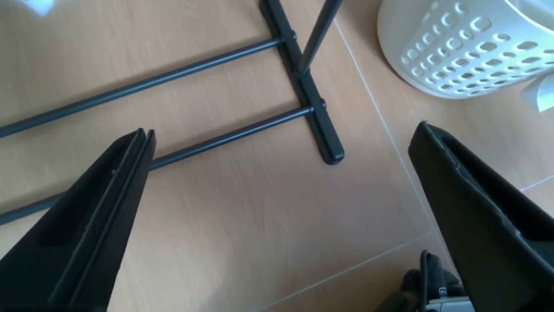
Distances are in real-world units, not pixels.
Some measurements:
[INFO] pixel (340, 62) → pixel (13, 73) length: 0.688 m
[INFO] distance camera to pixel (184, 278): 0.662 m
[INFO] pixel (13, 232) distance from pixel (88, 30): 0.432 m
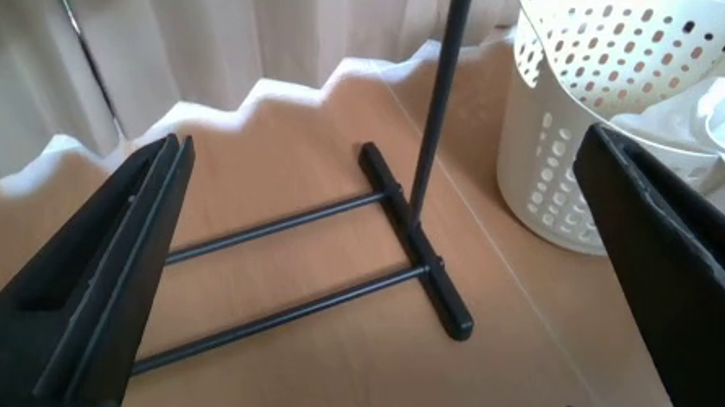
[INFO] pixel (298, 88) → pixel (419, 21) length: 0.299 m
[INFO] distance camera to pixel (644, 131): 0.780 m
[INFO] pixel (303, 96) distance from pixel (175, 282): 0.491 m
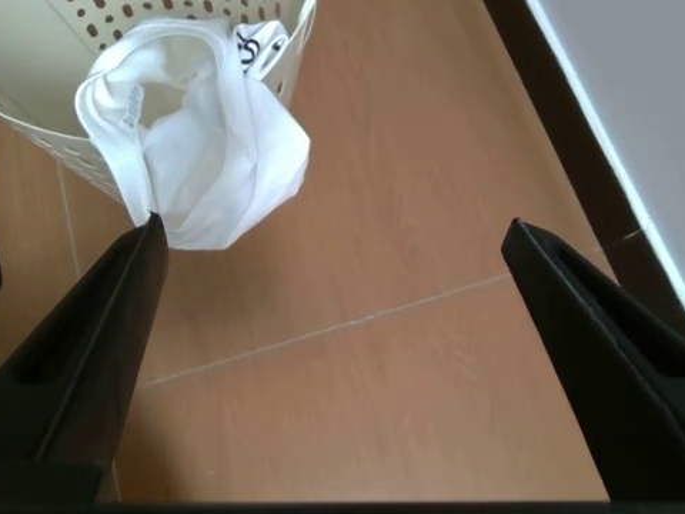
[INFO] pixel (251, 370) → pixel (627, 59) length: 0.686 m
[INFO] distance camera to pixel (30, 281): 0.668 m
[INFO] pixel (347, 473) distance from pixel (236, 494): 0.156 m
